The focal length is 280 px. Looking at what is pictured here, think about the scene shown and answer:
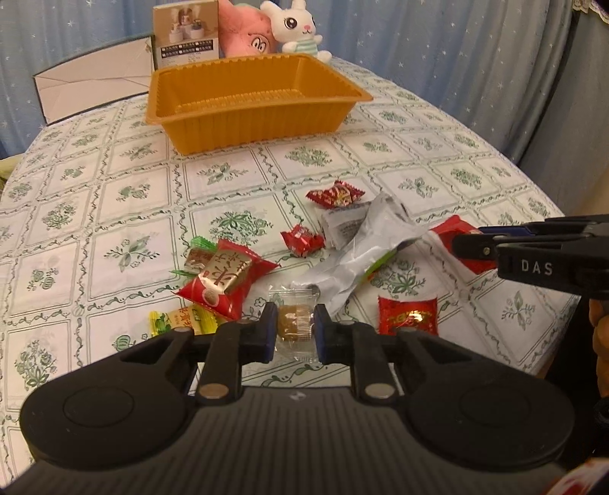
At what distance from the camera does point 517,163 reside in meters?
1.031

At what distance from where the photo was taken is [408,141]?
37.5cm

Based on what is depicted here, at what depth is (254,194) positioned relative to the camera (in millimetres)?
271

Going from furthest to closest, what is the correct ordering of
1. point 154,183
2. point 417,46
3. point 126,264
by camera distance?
1. point 417,46
2. point 154,183
3. point 126,264

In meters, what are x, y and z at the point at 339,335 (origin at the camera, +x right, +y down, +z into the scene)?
(0.016, 0.035, 0.100)

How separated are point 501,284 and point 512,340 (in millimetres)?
59

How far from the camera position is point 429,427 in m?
0.044

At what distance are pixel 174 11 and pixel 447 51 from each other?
91.7 cm

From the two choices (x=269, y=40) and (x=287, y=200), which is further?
(x=269, y=40)

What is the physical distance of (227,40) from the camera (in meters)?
0.487

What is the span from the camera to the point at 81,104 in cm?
40.0

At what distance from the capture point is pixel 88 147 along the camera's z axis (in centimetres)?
31.7

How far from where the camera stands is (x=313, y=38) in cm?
52.3

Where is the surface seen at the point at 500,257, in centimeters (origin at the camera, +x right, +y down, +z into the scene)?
(10.7, 0.9, 12.2)

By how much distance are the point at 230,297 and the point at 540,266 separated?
174 millimetres

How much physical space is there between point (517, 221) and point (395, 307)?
9.66 inches

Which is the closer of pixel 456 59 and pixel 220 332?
pixel 220 332
